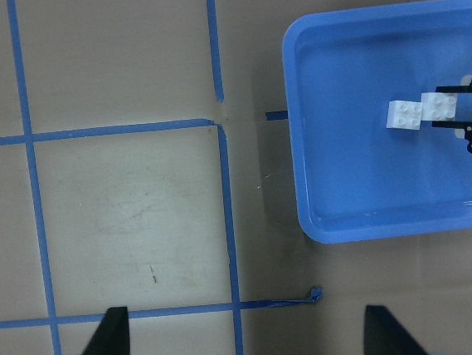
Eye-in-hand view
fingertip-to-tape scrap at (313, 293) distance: 36.7 centimeters.
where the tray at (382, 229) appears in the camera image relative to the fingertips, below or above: Above.
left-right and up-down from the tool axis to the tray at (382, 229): Right by 17.8 centimeters, down by 4.2 centimeters.
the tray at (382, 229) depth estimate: 45.2 centimeters.
